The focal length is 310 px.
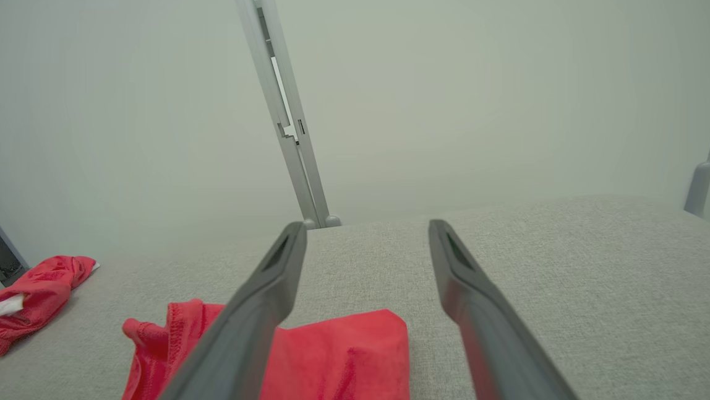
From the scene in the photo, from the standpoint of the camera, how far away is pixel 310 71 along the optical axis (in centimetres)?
68.6

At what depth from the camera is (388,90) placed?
0.69 metres

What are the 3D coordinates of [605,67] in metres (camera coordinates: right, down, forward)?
(0.531, -0.282, 0.635)

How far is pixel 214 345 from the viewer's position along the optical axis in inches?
2.45

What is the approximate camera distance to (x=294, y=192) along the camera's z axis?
810 mm

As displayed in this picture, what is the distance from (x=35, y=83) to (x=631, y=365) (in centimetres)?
118.9

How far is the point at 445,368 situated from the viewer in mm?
226

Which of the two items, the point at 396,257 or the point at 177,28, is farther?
the point at 177,28

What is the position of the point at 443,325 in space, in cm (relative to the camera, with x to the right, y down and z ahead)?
(7.7, 10.8, 26.1)

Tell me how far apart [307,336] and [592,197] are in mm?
447

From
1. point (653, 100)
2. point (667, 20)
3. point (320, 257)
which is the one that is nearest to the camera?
point (320, 257)

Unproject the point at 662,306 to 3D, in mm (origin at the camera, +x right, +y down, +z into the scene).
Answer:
(252, 87, 238)

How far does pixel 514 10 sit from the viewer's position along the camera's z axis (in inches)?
23.98

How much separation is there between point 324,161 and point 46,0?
0.72 metres

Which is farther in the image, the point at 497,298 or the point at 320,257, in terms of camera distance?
the point at 320,257

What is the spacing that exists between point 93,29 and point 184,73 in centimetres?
22.3

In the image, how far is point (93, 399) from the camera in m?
0.26

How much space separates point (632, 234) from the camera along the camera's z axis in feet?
1.09

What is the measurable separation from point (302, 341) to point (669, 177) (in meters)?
0.96

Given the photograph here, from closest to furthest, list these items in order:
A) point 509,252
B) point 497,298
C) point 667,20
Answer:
point 497,298 < point 509,252 < point 667,20

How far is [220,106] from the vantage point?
731 millimetres

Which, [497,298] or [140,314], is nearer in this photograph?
[497,298]

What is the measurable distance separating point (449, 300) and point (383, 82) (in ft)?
2.18
